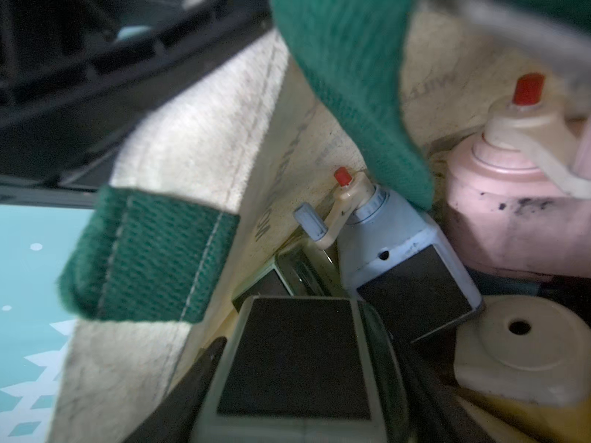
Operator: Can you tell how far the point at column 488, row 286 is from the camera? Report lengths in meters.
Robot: about 0.128 m
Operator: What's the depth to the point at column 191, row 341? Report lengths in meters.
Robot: about 0.088 m
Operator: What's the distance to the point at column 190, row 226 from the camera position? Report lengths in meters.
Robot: about 0.072 m
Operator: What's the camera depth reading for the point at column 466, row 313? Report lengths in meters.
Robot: about 0.118 m
